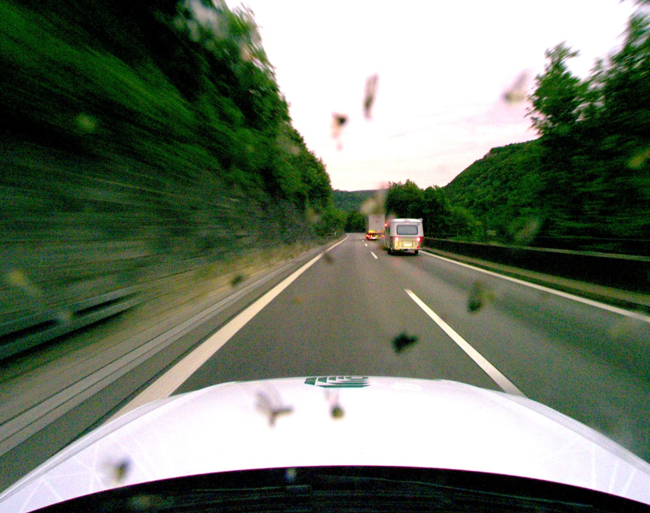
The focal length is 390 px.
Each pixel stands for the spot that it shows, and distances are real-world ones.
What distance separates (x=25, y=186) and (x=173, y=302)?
10.5ft

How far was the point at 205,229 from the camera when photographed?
34.5 feet

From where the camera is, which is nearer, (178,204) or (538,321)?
(538,321)

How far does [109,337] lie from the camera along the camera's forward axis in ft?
17.7

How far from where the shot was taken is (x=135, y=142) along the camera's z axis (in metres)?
8.08

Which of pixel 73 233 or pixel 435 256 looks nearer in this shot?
pixel 73 233

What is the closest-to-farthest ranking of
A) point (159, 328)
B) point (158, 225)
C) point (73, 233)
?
point (73, 233) < point (159, 328) < point (158, 225)

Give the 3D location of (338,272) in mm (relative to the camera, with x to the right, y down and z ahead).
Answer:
(502, 545, 14205)

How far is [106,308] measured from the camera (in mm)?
5420

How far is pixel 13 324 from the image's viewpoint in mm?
3799

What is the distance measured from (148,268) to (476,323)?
5631mm

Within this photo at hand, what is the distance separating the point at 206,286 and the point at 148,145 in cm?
336

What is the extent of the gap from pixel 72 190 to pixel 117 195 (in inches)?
43.6

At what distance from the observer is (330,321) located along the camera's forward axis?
658 cm

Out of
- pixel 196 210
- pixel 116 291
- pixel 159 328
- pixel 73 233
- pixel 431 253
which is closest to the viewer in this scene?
pixel 73 233

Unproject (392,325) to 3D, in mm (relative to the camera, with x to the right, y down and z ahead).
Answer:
(1082, 1070, 6353)

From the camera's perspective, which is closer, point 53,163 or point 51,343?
point 51,343

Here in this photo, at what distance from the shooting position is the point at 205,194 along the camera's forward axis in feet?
38.1

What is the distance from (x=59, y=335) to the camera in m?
4.38

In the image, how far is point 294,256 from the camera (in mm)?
22121

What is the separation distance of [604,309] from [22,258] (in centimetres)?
915

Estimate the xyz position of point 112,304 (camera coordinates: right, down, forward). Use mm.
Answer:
(-2983, 654, 5628)

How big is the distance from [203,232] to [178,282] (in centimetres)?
268
